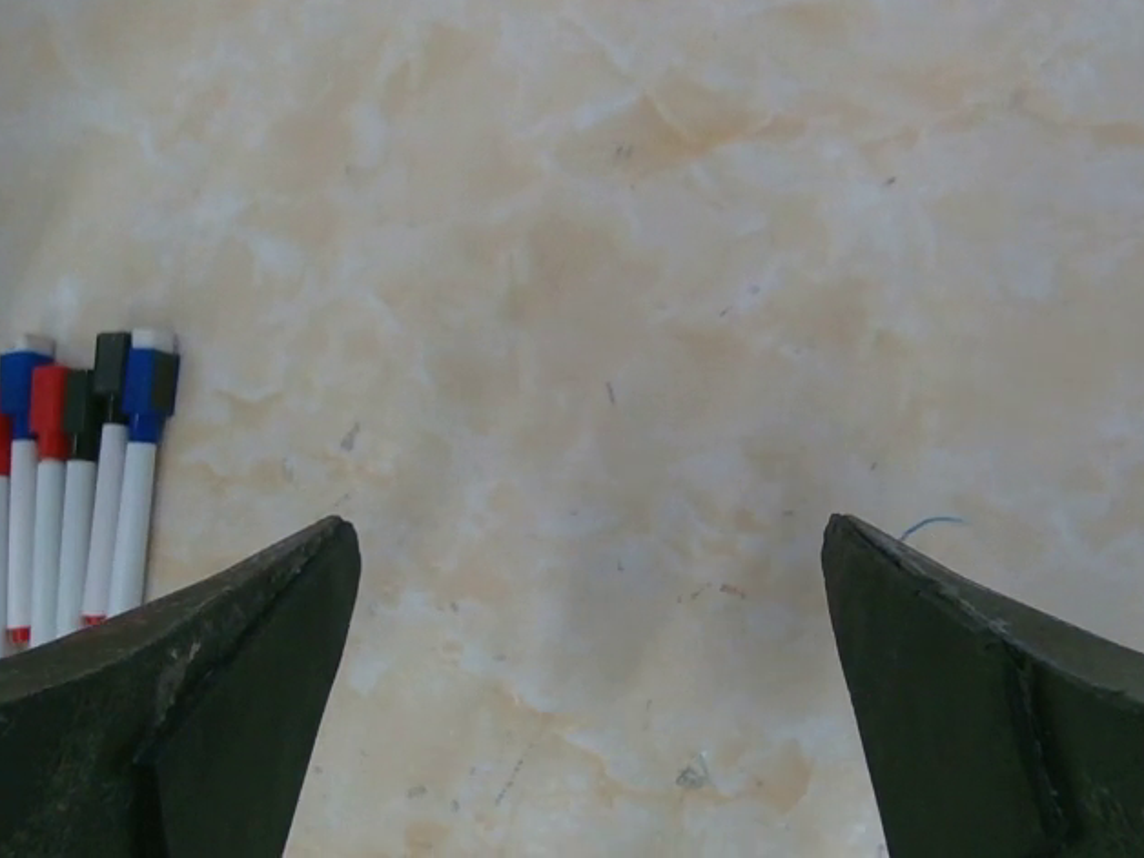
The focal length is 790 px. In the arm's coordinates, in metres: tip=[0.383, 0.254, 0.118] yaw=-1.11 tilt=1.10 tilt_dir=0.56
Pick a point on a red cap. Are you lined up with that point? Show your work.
Red cap: at (50, 376)
Where the gripper would land, going straight down: (653, 562)
Gap right in the image: about -0.218 m
Gap up in the image: about 0.066 m
Image right, in the arm's axes = (cos(yaw), sin(yaw)) = (cos(-1.11), sin(-1.11)) = (0.445, -0.896)
Image up, in the arm's axes = (-sin(yaw), cos(yaw)) = (0.896, 0.445)
Move = gap right * image right + gap up * image up = -0.218 * (0.445, -0.896) + 0.066 * (0.896, 0.445) = (-0.038, 0.225) m
Target = tip + move = (0.383, 0.254) + (-0.038, 0.225) = (0.345, 0.479) m
Length of the move = sqrt((-0.038)^2 + 0.225^2) = 0.228 m
Lined up (within 0.02 m)? 0.228 >= 0.02, so no
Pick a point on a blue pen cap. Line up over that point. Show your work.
Blue pen cap: at (152, 376)
Where the gripper would land, going straight down: (653, 562)
Gap right in the image: about -0.175 m
Gap up in the image: about 0.063 m
Image right, in the arm's axes = (cos(yaw), sin(yaw)) = (cos(-1.11), sin(-1.11)) = (0.445, -0.896)
Image up, in the arm's axes = (-sin(yaw), cos(yaw)) = (0.896, 0.445)
Move = gap right * image right + gap up * image up = -0.175 * (0.445, -0.896) + 0.063 * (0.896, 0.445) = (-0.021, 0.185) m
Target = tip + move = (0.383, 0.254) + (-0.021, 0.185) = (0.362, 0.439) m
Length of the move = sqrt((-0.021)^2 + 0.185^2) = 0.186 m
Lined up already (within 0.02 m)? 0.186 >= 0.02, so no
